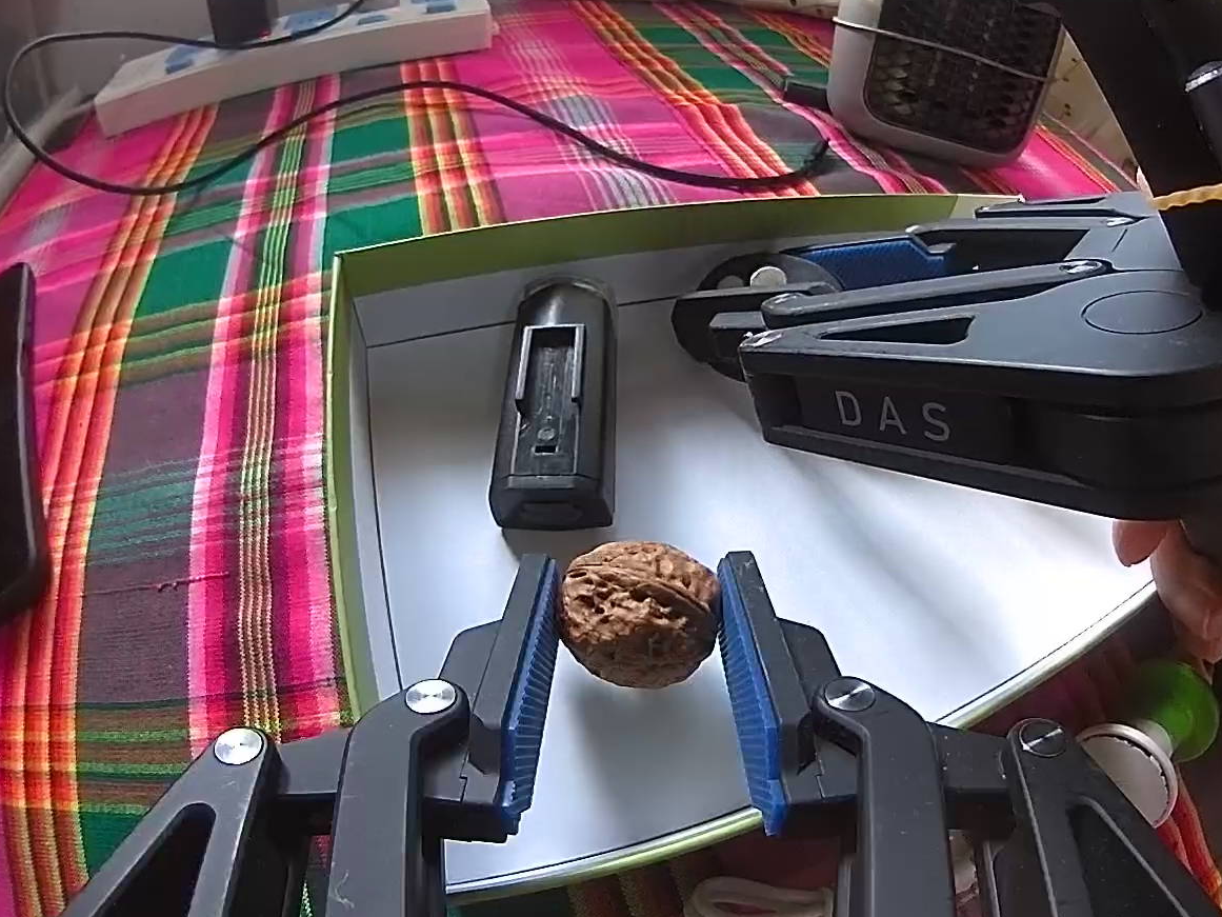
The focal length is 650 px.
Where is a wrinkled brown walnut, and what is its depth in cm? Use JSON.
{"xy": [638, 613], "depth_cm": 10.7}
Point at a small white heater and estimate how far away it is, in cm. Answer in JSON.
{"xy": [946, 27], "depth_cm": 24.1}
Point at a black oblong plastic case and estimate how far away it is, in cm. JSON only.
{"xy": [553, 407], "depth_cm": 14.4}
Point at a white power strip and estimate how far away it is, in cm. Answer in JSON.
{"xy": [299, 54], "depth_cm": 29.4}
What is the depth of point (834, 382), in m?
0.09
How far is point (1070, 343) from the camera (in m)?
0.06
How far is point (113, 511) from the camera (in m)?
0.14
